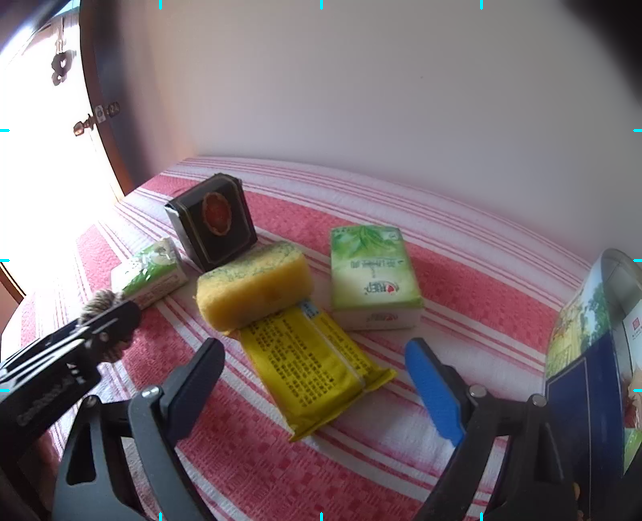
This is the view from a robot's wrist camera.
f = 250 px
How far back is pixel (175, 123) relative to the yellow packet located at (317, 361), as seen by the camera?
318 millimeters
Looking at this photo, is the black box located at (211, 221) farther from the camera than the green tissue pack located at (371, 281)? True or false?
True
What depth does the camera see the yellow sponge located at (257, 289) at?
124 millimeters
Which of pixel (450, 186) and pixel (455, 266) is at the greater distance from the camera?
Pixel (450, 186)
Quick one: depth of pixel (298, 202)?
259 millimeters
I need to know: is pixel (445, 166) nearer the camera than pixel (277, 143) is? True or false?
True
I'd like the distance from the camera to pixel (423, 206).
240 millimeters
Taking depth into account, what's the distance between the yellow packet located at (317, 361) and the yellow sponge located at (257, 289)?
47 millimeters
